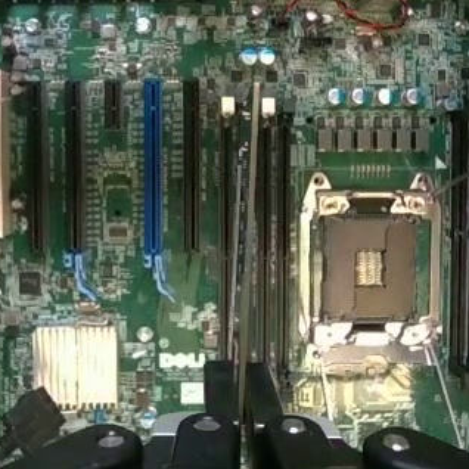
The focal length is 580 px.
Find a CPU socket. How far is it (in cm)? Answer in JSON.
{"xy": [369, 264], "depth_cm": 31.3}
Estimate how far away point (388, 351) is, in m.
0.31
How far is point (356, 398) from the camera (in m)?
0.32
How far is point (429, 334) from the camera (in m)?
0.31
